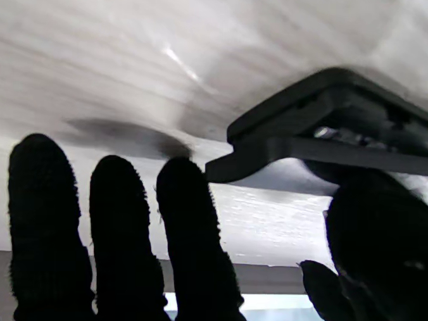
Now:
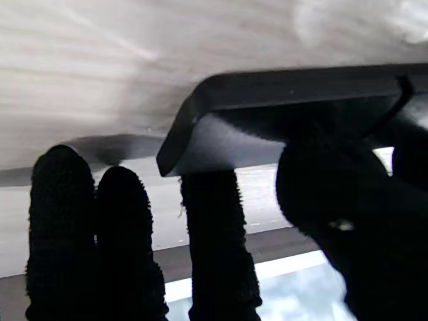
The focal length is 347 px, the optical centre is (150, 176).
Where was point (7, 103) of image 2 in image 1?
[88, 99]
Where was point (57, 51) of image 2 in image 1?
[144, 72]
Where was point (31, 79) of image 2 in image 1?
[115, 86]
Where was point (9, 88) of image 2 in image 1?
[95, 89]
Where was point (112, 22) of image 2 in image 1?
[190, 62]
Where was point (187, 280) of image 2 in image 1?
hidden
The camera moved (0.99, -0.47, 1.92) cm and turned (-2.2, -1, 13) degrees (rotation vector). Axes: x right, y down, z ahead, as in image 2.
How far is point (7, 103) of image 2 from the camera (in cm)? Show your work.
In image 1: (88, 99)
Lens distortion: small
Without the rotation = (88, 99) rotated by (2.2, 1, -13) degrees = (76, 101)
Parallax in x = 76 - 7 = 69 px
Pixels from centre = 76 - 150 = -74 px
Depth = (focal length · move right - pixels from centre · move ahead) / parallax = (347 · 0.99 - (-74) · 1.92) / 69 = (343.53 - (-142.08)) / 69 = 485.61 / 69 = 7.0 cm
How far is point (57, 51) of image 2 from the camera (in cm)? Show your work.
In image 1: (144, 72)
Lens distortion: small
Without the rotation = (144, 72) rotated by (2.2, 1, -13) degrees = (125, 61)
Parallax in x = 125 - 57 = 68 px
Pixels from centre = 125 - 150 = -25 px
Depth = (focal length · move right - pixels from centre · move ahead) / parallax = (347 · 0.99 - (-25) · 1.92) / 68 = (343.53 - (-48)) / 68 = 391.53 / 68 = 5.8 cm
